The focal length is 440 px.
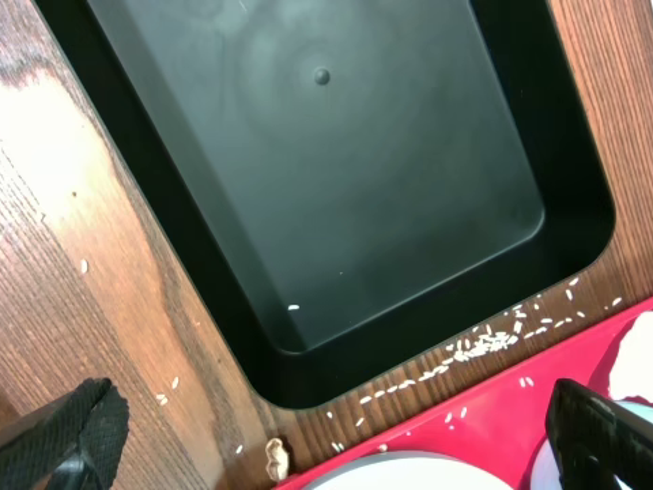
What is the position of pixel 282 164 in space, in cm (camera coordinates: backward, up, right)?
(-22.0, 4.0, -2.2)

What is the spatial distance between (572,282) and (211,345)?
0.206 meters

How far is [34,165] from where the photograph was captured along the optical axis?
21.0cm

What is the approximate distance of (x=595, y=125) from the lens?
0.781 feet

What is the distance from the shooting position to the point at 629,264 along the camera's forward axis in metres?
0.254

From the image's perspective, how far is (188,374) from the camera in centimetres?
23.5

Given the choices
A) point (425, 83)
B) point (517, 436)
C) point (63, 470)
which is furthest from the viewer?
point (517, 436)

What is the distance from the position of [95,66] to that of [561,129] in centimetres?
21.1

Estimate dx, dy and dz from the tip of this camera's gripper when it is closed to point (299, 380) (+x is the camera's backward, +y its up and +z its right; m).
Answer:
(-0.123, -0.033, -0.014)

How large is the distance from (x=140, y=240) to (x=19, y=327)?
7.5 cm

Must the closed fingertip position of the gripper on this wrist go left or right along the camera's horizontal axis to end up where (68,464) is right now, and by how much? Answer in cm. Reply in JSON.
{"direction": "left", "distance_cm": 4.8}

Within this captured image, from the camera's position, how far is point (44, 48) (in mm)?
203

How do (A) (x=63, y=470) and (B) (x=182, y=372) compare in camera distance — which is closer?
(A) (x=63, y=470)

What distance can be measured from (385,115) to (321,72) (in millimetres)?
37

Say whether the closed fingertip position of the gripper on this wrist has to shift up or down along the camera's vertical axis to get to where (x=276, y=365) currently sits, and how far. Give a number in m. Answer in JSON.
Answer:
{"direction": "down", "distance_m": 0.027}

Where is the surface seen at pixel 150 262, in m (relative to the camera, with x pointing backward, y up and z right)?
(-0.223, -0.009, -0.088)

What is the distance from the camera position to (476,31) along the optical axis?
21.9 cm

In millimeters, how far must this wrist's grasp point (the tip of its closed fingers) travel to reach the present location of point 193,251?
129

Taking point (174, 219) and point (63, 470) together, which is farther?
point (174, 219)

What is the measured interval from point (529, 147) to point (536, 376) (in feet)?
0.434

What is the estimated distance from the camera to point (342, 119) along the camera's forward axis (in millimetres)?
219

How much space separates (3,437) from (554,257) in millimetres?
226

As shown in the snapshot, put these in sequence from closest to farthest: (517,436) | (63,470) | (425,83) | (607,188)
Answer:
(63,470) → (607,188) → (425,83) → (517,436)

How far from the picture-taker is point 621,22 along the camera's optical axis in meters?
0.230

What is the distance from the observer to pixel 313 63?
8.39 inches

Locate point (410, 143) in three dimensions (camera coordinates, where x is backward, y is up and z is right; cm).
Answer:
(-22.5, 5.2, 4.3)
